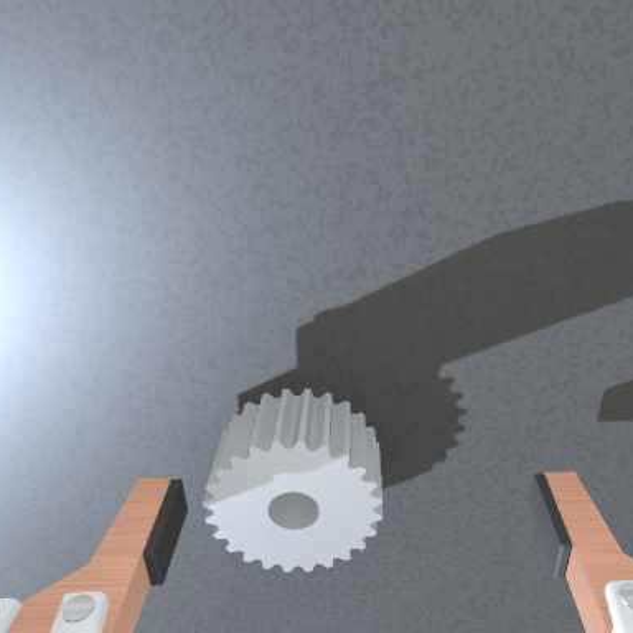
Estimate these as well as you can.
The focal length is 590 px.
- In the gripper frame, how far must I translate up or down so I'm aligned with the gear?
- 0.4 in up
- Is the gear left or right of the robot hand?
- left
- How far sideways, vertically and forward or back is the surface at [73, 351] from the tool tip?
- 2.4 in left, 1.0 in up, 0.7 in forward
- How far away along the pointing direction is the surface at [269, 149] from the gripper fingertips?
- 0.7 in
- Would the gripper have to move left or right to meet the surface at [269, 149]?
- left
